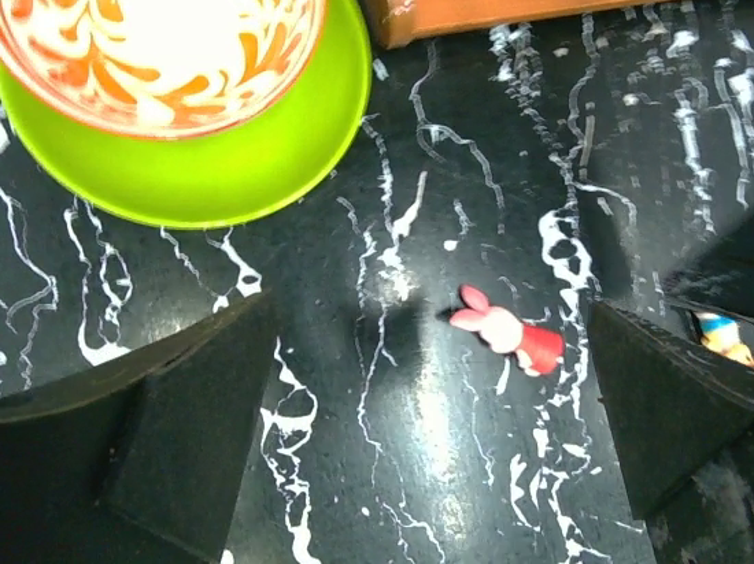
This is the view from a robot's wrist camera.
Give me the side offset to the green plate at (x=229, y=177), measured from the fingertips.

0.094 m left

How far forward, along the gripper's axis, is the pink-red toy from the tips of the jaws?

~0.046 m

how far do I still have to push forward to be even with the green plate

~0.096 m

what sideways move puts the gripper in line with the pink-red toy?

0.048 m right

